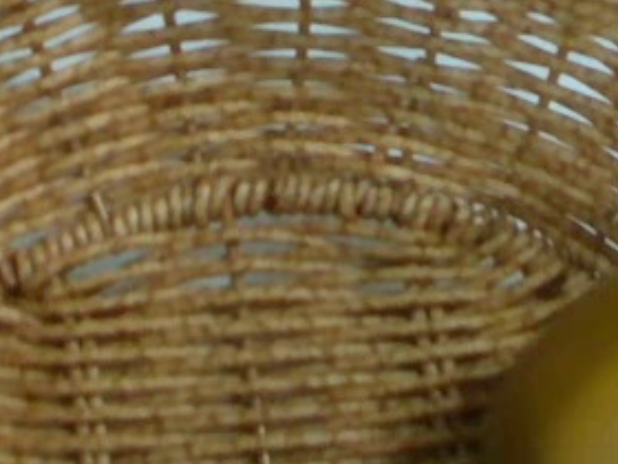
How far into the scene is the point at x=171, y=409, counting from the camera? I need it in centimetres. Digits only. 22.8
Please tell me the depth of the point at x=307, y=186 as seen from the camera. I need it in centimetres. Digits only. 23.9
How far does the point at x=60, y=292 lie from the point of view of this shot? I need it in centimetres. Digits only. 23.4
